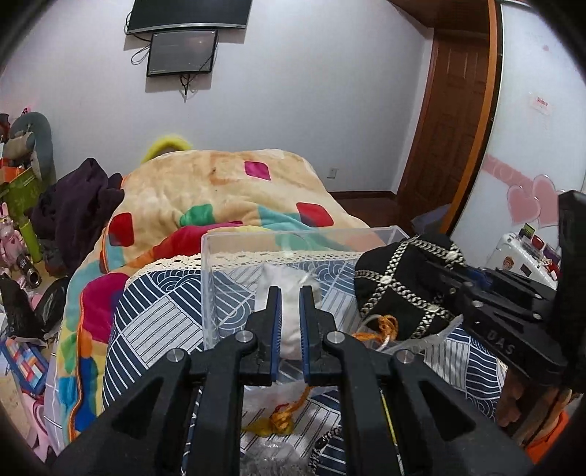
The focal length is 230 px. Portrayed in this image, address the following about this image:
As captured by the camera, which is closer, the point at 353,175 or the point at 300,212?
the point at 300,212

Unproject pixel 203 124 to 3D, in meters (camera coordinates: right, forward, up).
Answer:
(-0.550, 1.184, 0.692)

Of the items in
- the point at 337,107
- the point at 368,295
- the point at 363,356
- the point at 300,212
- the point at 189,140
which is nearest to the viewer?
the point at 363,356

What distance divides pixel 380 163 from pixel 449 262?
209.5 centimetres

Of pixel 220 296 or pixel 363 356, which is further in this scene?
pixel 220 296

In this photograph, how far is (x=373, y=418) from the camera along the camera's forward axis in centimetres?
4.0

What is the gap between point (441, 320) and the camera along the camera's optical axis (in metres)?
0.13

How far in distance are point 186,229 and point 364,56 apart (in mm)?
1784

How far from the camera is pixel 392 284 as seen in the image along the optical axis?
0.523 ft

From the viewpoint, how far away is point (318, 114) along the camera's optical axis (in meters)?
1.45

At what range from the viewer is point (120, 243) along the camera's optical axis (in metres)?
0.43

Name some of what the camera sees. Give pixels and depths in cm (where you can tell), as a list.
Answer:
- white soft pouch [289,322]: 13.2 cm
- orange cord [381,326]
- clear plastic box [293,238]
- wardrobe [531,147]
- colourful blanket [220,190]: 57.7 cm

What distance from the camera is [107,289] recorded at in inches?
12.43

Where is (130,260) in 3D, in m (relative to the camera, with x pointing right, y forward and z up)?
(-0.379, 0.423, -0.056)

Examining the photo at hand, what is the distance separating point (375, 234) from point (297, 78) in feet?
4.62

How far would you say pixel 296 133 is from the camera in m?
1.48

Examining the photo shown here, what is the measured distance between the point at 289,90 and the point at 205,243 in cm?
144.5

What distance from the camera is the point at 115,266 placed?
0.39 meters
